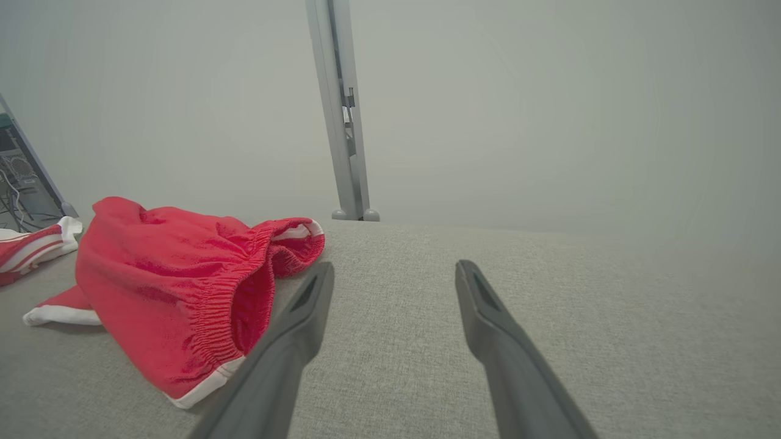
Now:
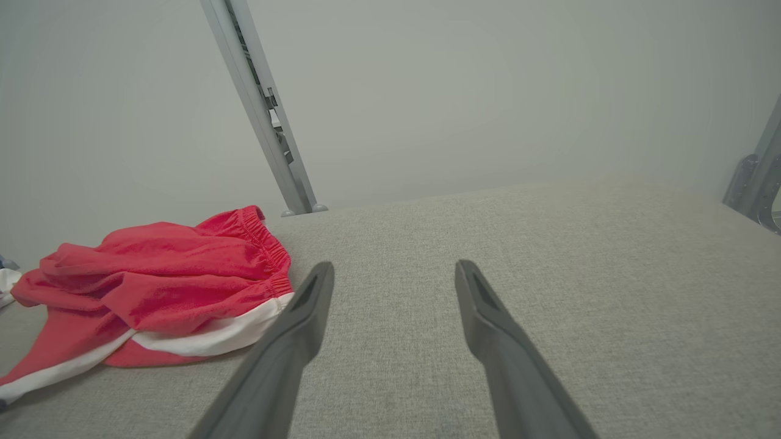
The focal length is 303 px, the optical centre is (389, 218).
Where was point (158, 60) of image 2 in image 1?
[250, 39]
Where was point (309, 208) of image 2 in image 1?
[360, 211]
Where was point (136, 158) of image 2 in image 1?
[208, 129]
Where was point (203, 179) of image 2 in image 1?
[265, 160]
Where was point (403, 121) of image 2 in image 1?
[477, 140]
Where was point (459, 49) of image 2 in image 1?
[557, 77]
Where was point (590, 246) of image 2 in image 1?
[710, 332]
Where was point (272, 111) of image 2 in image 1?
[346, 107]
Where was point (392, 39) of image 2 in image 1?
[487, 56]
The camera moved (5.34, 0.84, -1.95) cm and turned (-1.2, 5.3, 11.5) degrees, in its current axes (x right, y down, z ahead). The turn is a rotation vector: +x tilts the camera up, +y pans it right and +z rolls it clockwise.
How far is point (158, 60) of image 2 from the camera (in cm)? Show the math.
Match in image 1: (250, 39)
Lens distortion: too large to triangulate
Depth ≈ 55.2 cm
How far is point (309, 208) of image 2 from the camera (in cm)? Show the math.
Match in image 1: (360, 211)
Lens distortion: small
With the camera's turn undone = (360, 211) rotated by (1.2, -5.3, -11.5) degrees = (330, 213)
Parallax in x = 330 − 309 = 21 px
Pixels from centre = 330 − 389 = -59 px
Depth = (focal length × move right − pixels from centre × move ahead) ÷ parallax = (303 × 5.34 − (-59) × (-1.95)) ÷ 21 = (1618.02 − 115.05) ÷ 21 = 1502.97 ÷ 21 = 71.6 cm
